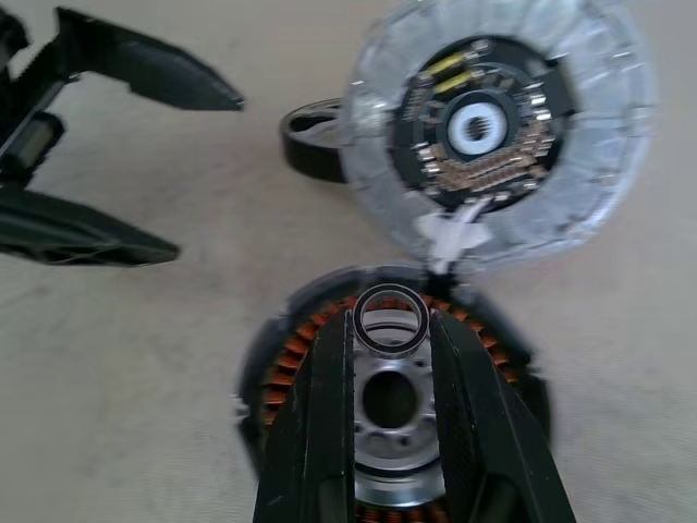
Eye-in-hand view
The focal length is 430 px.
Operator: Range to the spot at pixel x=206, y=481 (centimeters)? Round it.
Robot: 13cm
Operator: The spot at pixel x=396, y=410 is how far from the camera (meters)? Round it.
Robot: 0.11m
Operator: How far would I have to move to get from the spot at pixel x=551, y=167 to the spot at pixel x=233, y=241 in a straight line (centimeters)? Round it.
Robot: 12cm
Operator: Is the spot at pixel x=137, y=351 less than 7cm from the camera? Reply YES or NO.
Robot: NO
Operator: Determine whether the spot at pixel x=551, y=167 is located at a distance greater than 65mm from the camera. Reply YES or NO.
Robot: YES
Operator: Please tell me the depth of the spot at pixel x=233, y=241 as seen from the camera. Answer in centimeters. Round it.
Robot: 18cm
